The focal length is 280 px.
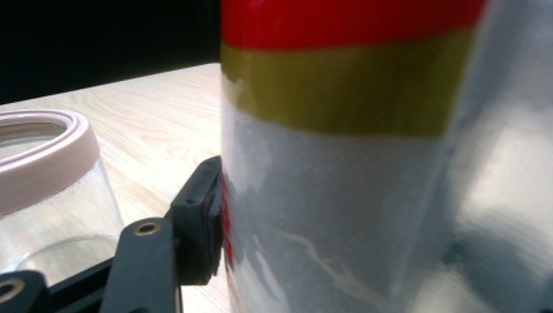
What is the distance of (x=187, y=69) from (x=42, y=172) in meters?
0.595

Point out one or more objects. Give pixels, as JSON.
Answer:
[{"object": "bag", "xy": [365, 162]}]

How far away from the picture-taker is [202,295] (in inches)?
6.31

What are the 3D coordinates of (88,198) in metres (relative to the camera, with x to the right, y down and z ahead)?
(-0.088, 0.020, 0.132)

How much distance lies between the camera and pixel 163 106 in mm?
439

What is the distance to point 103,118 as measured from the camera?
0.399 meters

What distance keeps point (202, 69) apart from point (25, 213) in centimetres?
59.1

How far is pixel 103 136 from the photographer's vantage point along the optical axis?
13.73 inches

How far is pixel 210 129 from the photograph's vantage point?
360mm

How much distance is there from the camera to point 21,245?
0.378ft

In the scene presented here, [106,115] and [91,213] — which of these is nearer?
[91,213]

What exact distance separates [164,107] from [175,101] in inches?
1.14

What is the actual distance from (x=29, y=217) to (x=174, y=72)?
1.891 feet

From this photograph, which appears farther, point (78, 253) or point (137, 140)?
point (137, 140)

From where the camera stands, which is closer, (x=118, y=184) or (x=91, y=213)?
(x=91, y=213)

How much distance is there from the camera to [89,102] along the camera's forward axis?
1.507 ft

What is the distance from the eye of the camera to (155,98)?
1.554ft

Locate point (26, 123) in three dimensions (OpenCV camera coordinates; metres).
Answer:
(-0.131, -0.018, 0.149)
